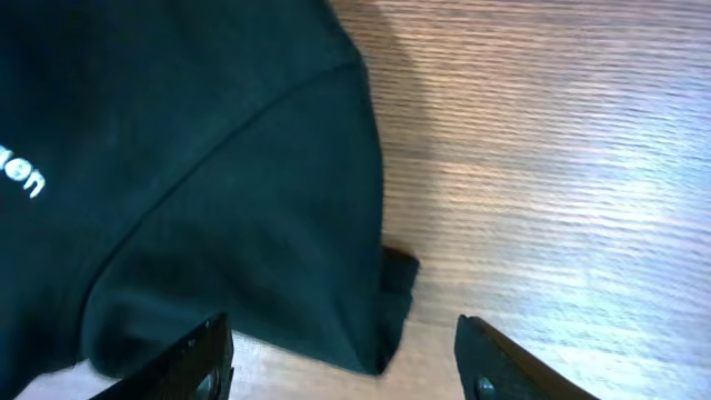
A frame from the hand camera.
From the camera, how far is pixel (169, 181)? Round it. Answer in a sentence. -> That's 14cm.
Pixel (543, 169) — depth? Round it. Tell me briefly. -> 13cm or so.
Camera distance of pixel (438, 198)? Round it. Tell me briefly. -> About 14cm from the camera.
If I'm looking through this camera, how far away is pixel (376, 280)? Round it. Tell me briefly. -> About 14cm from the camera.
